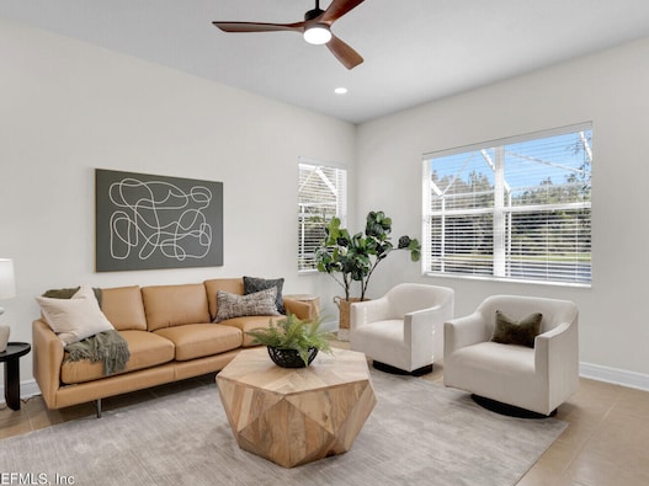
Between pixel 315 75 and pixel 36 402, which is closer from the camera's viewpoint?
pixel 36 402

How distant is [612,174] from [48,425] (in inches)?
200

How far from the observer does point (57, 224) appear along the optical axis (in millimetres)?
3608

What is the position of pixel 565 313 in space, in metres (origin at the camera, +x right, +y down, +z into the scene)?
(1.88, 0.55, 3.11)

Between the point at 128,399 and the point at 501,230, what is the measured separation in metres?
4.08

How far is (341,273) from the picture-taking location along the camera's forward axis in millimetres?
5917

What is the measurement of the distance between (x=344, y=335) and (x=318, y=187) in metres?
2.07

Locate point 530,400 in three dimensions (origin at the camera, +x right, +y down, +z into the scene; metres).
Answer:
(1.44, 1.10, 2.81)

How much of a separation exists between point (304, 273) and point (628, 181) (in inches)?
147

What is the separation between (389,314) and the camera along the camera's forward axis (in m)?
4.50

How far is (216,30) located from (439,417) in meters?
3.58

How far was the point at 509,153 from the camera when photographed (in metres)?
4.51

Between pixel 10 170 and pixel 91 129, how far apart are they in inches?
29.0

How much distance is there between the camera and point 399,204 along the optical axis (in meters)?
5.58

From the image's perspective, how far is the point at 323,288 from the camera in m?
5.76

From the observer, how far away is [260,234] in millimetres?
5054

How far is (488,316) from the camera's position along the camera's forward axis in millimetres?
3567

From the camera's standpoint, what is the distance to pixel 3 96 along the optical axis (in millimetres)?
3361

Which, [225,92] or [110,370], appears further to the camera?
[225,92]

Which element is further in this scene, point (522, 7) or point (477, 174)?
point (477, 174)

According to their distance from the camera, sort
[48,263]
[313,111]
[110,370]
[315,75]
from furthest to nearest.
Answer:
1. [313,111]
2. [315,75]
3. [48,263]
4. [110,370]

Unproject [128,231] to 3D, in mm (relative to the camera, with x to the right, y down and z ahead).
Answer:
(-1881, -108, 3963)

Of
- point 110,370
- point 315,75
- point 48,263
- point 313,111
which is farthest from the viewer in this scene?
point 313,111
